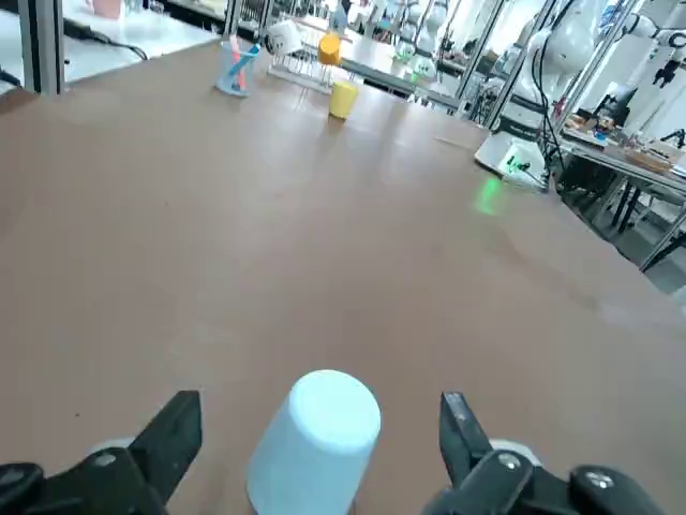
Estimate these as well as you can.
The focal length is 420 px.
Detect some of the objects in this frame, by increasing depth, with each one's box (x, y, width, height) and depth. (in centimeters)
light blue cup: [247, 370, 134, 145], 23.3 cm
light blue cup: [215, 41, 44, 56], 99.6 cm
yellow cup: [329, 82, 30, 37], 113.5 cm
white mug: [265, 19, 37, 37], 125.4 cm

